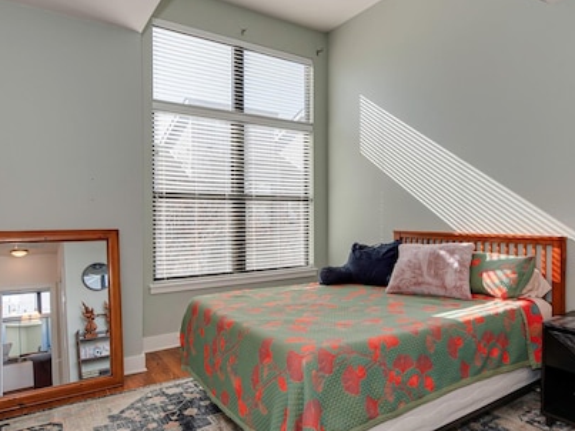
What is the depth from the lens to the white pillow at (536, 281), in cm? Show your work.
Edges: (537, 268), (521, 296)
Physical span across the line of sight ≈ 21.3 cm
Span in pixels = √((537 - 521)² + (296 - 268)²) = 32 px
Focal length ≈ 430 px
Distance = focal length × physical span / span in pixels = 430 × 21.3 / 32 = 286.2 cm
